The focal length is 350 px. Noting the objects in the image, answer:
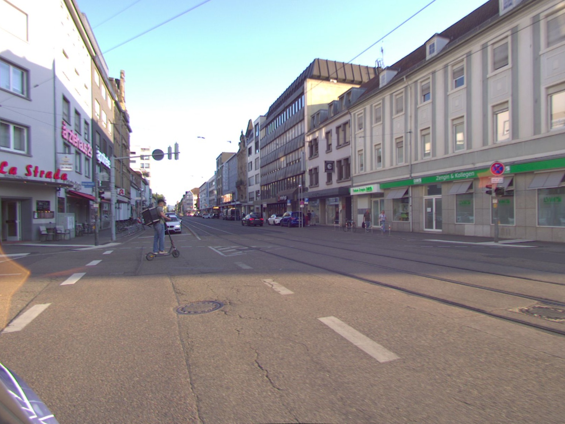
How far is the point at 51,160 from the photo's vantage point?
21966 mm

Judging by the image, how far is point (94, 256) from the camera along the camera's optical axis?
41.2 feet

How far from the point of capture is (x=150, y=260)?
35.1 feet

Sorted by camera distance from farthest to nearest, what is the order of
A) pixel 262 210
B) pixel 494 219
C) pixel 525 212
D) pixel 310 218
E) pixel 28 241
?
pixel 262 210
pixel 310 218
pixel 28 241
pixel 494 219
pixel 525 212

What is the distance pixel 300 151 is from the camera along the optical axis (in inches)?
1827

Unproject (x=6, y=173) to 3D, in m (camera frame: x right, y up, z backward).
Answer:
(-13.34, 1.82, -17.70)

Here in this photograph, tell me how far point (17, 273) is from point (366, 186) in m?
25.0

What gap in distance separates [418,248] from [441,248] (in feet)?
2.84

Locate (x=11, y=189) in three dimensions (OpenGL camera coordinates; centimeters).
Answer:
(-1426, 113, -1922)

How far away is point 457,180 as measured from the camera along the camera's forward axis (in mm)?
20749

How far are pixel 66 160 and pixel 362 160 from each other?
22745mm

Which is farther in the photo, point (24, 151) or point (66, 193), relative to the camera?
point (66, 193)

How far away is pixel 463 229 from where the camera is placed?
808 inches

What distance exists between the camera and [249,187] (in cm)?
7643

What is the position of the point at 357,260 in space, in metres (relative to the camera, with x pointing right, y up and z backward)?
(2.15, -1.33, -9.91)

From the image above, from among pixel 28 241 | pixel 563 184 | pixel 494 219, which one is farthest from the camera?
pixel 28 241

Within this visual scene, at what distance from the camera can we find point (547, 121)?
15.9 m

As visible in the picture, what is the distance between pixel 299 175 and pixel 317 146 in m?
5.60

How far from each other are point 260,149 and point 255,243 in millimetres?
51089

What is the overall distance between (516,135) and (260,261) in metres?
15.3

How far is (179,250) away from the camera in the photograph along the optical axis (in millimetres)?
13715

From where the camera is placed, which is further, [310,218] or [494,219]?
[310,218]

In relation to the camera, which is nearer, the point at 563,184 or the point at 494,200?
the point at 563,184
